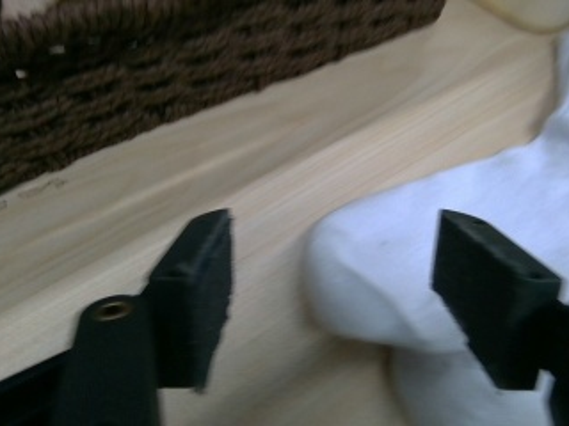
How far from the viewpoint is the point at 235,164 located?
6.90 inches

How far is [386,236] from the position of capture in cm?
14.7

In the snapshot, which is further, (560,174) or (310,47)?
(310,47)

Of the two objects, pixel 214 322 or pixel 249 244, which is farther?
pixel 249 244

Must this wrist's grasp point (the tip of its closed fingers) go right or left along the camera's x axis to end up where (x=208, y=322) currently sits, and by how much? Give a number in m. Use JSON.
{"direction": "left", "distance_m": 0.029}

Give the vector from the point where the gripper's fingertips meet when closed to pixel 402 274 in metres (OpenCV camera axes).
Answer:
(0.026, 0.013, 0.017)

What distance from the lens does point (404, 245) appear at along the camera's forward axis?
0.14 m

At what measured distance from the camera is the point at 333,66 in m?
0.21

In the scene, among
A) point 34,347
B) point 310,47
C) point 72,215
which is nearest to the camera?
point 34,347

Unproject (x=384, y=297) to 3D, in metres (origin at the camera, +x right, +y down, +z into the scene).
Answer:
(0.035, 0.029, 0.133)

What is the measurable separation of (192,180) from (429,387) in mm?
122

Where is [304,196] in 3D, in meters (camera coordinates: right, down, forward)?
(0.009, -0.007, 0.168)

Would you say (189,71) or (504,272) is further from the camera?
(189,71)

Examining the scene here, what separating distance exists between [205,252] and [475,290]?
0.06 metres

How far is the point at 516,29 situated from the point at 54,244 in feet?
0.95

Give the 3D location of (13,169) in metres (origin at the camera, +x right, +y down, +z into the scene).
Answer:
(-0.106, -0.017, 0.154)

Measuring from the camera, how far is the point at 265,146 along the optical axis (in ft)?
0.60

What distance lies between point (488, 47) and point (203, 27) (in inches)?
7.04

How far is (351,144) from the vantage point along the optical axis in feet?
0.61

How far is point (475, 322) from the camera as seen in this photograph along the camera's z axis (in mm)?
80

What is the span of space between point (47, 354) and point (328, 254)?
0.10 m

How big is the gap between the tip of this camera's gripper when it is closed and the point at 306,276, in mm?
38

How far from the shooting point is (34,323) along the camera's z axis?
13.5 cm

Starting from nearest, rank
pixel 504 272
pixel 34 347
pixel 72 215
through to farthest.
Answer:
pixel 504 272
pixel 34 347
pixel 72 215

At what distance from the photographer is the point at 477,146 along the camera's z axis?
7.46 inches

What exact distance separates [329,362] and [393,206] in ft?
0.22

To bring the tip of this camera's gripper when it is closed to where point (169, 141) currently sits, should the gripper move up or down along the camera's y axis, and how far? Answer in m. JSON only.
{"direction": "up", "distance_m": 0.041}
